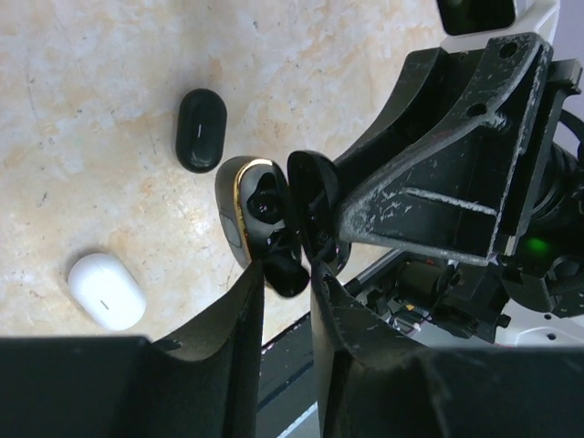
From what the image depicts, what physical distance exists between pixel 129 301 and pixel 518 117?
280mm

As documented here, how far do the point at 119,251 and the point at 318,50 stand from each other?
26.6 cm

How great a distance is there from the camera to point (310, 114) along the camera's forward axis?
0.402 m

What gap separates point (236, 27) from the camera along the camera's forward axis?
1.098 feet

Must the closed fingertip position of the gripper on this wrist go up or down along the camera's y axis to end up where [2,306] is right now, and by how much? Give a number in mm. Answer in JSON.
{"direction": "down", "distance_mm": 41}

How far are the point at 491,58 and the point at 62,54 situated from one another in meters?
0.262

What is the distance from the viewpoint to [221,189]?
5.78 inches

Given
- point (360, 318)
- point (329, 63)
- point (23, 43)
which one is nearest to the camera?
point (360, 318)

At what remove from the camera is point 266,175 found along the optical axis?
0.142 metres

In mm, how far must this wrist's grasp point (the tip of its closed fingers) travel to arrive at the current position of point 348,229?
28

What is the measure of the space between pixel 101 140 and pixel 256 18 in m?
0.171

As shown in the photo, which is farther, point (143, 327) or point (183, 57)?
point (143, 327)

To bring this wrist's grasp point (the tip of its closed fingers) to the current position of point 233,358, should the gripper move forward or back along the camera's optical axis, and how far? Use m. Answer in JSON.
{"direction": "back", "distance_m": 0.074}

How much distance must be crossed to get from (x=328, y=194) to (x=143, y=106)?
219 mm

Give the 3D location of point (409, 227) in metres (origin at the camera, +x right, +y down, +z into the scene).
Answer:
(0.048, 0.004, 0.161)

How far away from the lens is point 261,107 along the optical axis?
36.5 cm

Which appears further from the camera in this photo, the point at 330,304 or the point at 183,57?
the point at 183,57

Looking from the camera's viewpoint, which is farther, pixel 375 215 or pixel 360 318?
pixel 375 215

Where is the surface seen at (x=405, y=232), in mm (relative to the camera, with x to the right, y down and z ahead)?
(46, 5, 160)

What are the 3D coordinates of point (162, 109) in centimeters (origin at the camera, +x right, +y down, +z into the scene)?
(-10.2, -8.6, 31.0)

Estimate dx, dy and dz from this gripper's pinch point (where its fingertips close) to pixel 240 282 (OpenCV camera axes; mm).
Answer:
(-14, 0, -29)

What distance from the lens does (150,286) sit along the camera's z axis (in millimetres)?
333

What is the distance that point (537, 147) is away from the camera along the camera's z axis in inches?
6.92

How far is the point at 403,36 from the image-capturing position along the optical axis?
1.521 ft

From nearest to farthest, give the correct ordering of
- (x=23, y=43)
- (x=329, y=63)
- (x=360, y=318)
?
(x=360, y=318) → (x=23, y=43) → (x=329, y=63)

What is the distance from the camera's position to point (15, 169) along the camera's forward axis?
25.8cm

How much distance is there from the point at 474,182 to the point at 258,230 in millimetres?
102
